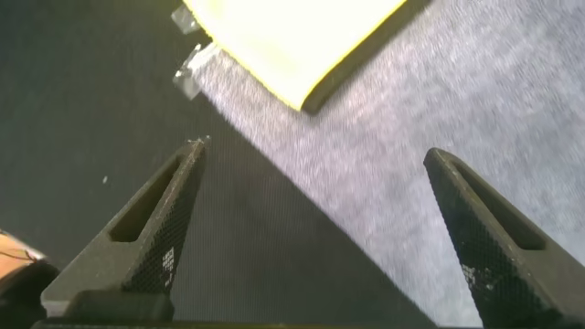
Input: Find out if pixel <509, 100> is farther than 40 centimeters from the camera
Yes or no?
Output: No
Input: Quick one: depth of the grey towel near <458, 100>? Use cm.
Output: 18.5 centimeters
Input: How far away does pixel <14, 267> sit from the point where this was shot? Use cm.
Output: 21.8 centimeters
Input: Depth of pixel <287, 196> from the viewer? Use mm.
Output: 205 millimeters
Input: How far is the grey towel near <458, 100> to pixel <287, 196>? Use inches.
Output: 4.9 inches
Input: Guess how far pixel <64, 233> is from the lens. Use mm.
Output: 212 millimeters
